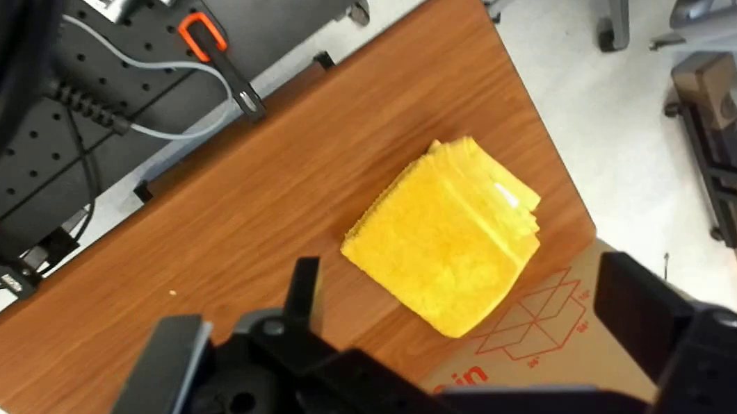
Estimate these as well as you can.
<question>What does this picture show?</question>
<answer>It shows a robot gripper's view of a wooden table with folded yellow fabric on it, beside a dark perforated surface with cables.</answer>
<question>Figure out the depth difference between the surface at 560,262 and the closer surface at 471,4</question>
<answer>~14.0 cm.</answer>
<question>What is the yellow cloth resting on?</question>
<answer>The wooden tabletop</answer>
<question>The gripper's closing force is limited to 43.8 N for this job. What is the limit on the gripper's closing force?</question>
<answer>43.8 N</answer>
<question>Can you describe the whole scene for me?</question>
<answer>A folded yellow cloth lies on a wooden tabletop, with dark gripper parts reaching in from the bottom and right edges. To the upper left is a dark surface with rows of holes, a grey cable and a black and orange item. Printed cardboard sits below the table's corner, and a pale floor shows at the upper right.</answer>
